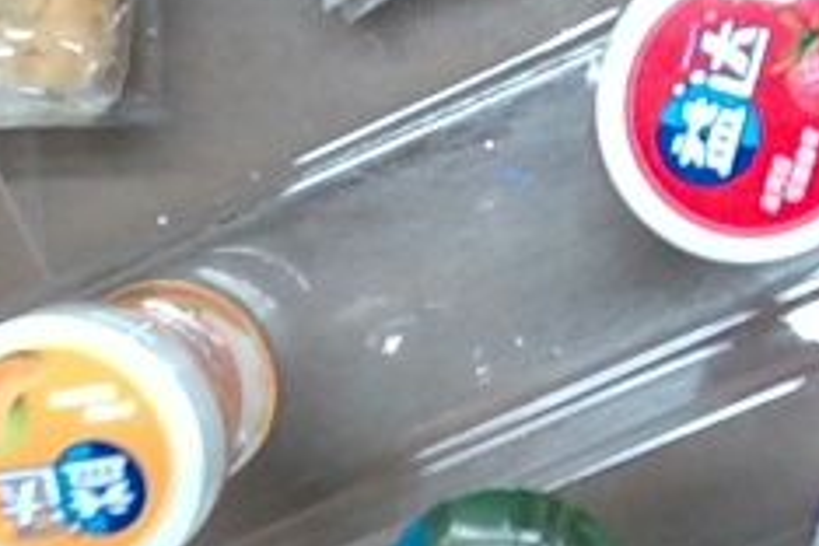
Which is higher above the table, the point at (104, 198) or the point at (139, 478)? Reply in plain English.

It's the point at (139, 478).

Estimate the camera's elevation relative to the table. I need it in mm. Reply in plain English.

The camera is at 415 mm.

